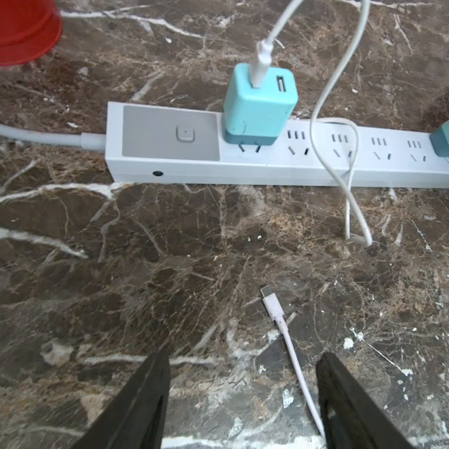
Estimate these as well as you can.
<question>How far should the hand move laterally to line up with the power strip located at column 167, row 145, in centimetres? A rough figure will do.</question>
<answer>left 5 cm</answer>
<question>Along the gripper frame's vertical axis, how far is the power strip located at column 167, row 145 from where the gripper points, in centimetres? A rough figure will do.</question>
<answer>up 5 cm</answer>
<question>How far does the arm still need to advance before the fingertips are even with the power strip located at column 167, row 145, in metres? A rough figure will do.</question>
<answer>0.12 m</answer>
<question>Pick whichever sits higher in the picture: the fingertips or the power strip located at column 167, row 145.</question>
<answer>the power strip located at column 167, row 145</answer>
